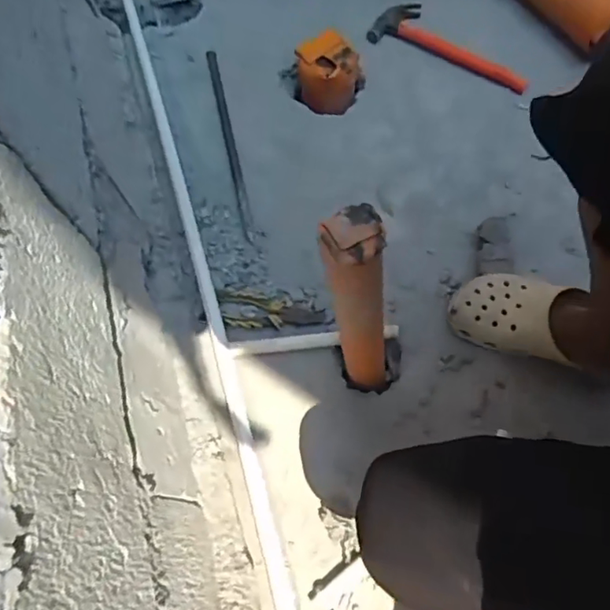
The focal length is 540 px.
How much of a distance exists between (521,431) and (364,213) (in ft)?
1.455

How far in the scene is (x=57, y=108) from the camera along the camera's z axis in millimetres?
567

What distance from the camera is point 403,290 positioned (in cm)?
82.5

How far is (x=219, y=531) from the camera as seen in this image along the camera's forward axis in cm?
67.5

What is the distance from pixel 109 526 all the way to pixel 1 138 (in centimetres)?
29.0

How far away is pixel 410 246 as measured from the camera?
858 millimetres

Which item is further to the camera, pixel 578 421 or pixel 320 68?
pixel 320 68

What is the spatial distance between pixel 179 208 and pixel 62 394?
540mm

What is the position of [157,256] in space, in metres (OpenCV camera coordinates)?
(-0.207, -0.071, 0.798)

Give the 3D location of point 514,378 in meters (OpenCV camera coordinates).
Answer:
(0.301, 0.106, 0.753)

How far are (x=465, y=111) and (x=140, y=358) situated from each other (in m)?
0.716

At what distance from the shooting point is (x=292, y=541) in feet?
2.307

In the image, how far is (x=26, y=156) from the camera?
450 millimetres

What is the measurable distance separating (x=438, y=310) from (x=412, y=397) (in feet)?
0.460

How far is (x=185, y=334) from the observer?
0.772 metres

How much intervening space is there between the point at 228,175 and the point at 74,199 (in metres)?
0.418

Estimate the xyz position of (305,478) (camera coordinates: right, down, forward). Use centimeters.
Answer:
(0.2, 23.5, 74.7)

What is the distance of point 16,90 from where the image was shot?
462 millimetres

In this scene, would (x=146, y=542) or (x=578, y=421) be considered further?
(x=578, y=421)

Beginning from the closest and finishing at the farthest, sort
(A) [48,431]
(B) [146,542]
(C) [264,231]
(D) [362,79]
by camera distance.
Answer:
1. (A) [48,431]
2. (B) [146,542]
3. (C) [264,231]
4. (D) [362,79]

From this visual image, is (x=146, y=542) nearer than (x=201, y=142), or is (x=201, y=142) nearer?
(x=146, y=542)

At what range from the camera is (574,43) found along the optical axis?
0.941 meters

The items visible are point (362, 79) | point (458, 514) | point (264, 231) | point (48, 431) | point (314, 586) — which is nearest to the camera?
point (48, 431)
